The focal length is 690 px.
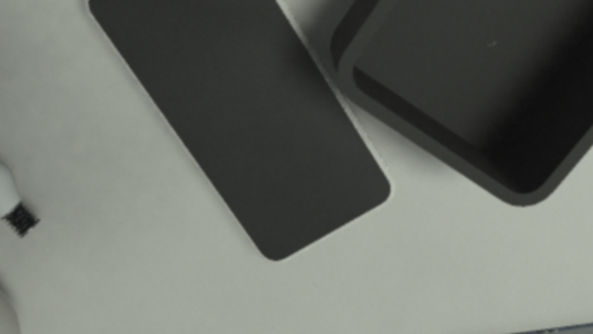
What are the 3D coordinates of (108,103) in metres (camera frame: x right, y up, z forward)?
(-0.079, 0.027, 0.289)

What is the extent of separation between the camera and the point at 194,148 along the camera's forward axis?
28.7 cm

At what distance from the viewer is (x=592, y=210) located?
0.304 m

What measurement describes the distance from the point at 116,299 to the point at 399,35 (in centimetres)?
17.4

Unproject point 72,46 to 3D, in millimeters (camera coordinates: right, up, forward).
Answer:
(-92, 49, 281)

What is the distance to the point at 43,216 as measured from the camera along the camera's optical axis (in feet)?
1.003

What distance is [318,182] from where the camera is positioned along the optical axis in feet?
0.956

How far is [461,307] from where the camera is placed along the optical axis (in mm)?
320

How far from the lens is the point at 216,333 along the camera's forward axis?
0.325m

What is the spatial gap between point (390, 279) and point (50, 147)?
0.161m

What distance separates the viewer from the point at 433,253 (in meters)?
0.311

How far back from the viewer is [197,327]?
1.062ft
